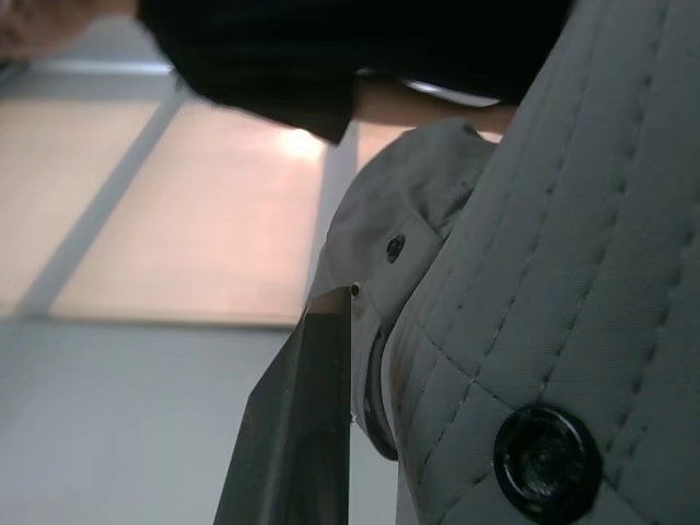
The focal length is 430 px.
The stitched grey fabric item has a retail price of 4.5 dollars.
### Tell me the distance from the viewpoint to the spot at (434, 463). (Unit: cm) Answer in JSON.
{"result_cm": 7.0}

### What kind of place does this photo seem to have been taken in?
It looks like an indoor space with pale walls and large glowing panels divided by grey strips.

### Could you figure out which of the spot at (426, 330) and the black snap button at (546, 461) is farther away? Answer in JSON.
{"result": "spot at (426, 330)"}

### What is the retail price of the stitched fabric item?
4.5 dollars

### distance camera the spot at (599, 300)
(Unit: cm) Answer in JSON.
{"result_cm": 6.0}

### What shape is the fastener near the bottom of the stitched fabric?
It is round, with a raised ring around its centre.

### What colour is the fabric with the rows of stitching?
Grey

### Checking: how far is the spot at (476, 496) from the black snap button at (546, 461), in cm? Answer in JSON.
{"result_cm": 1.2}

